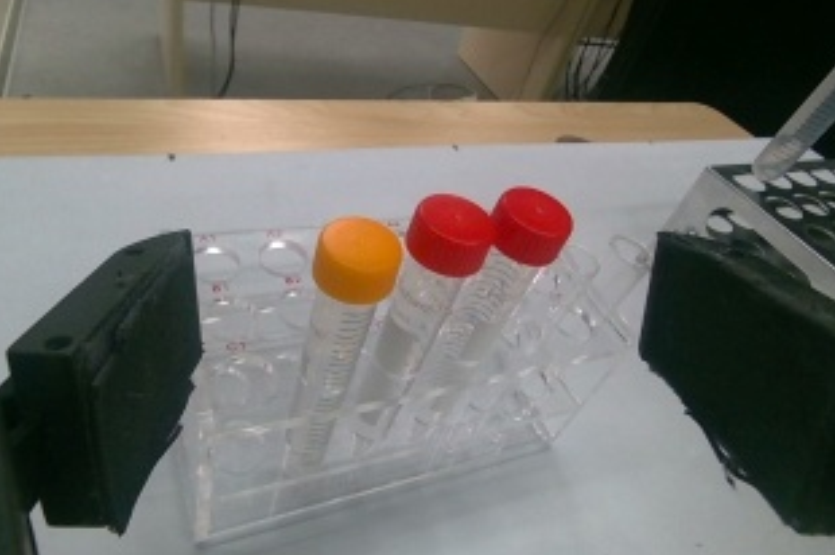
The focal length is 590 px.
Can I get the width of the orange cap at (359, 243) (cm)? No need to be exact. Roughly 2 cm
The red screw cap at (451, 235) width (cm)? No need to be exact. Roughly 2 cm
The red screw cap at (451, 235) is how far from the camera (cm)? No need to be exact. Roughly 14 cm
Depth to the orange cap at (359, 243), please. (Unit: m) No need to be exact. Roughly 0.14 m
